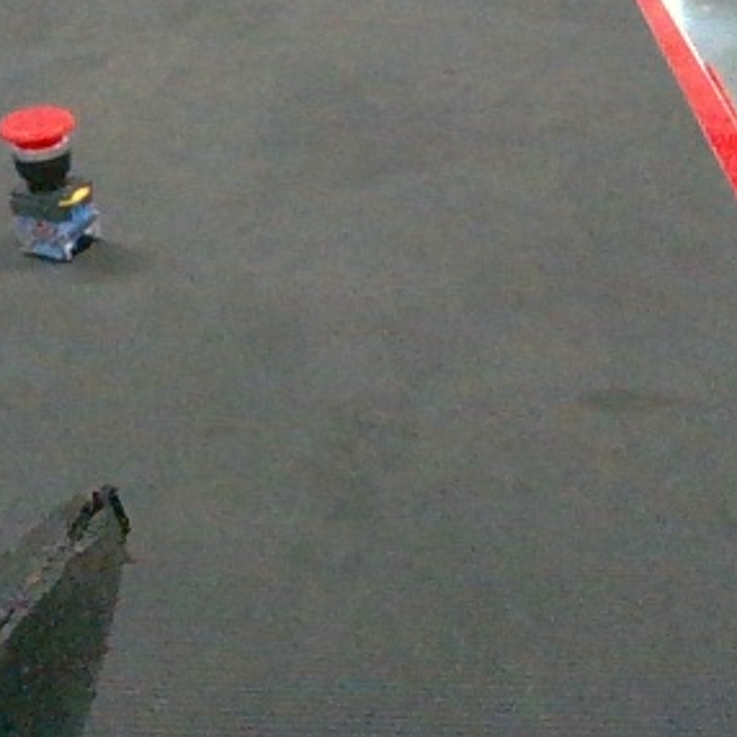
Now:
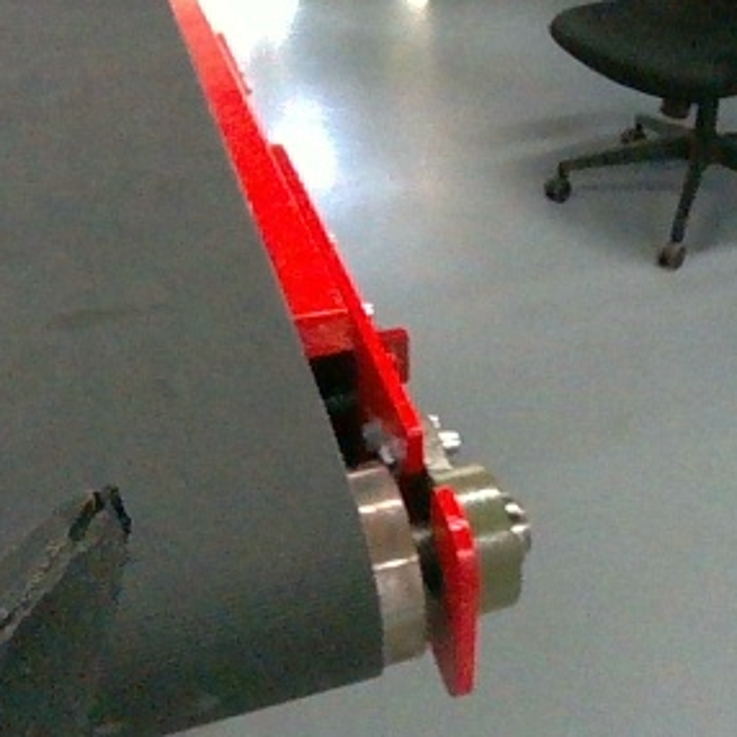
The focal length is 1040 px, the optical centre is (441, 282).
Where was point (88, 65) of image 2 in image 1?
[573, 86]
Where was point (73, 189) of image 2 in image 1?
[579, 231]
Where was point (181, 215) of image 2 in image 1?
[704, 284]
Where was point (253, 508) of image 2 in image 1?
out of view
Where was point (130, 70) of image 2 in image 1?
[617, 98]
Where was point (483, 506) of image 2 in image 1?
out of view
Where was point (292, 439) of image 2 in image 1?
out of view
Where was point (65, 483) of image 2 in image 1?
[629, 616]
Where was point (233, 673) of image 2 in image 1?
out of view
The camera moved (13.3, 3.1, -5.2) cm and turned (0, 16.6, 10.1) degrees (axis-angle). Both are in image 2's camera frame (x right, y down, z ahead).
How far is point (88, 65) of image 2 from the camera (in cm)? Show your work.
Same point in image 1: (573, 86)
Lens distortion: small
Without the rotation = (573, 86) rotated by (0, -16.6, -10.1) degrees = (234, 91)
Disparity in x = 234 - 88 = 146 px
Pixels from centre = 234 - 441 = -207 px
Depth = (focal length * move right - pixels from centre * move ahead) / disparity = (1040 * 13.3 - (-207) * (-5.2)) / 146 = (13832 - 1076.4) / 146 = 12755.6 / 146 = 87.4 cm
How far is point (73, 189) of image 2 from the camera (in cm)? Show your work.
Same point in image 1: (579, 231)
Lens distortion: small
Without the rotation = (579, 231) rotated by (0, -16.6, -10.1) degrees = (266, 234)
Disparity in x = 266 - 73 = 193 px
Pixels from centre = 266 - 441 = -175 px
Depth = (focal length * move right - pixels from centre * move ahead) / disparity = (1040 * 13.3 - (-175) * (-5.2)) / 193 = (13832 - 910) / 193 = 12922 / 193 = 67.0 cm
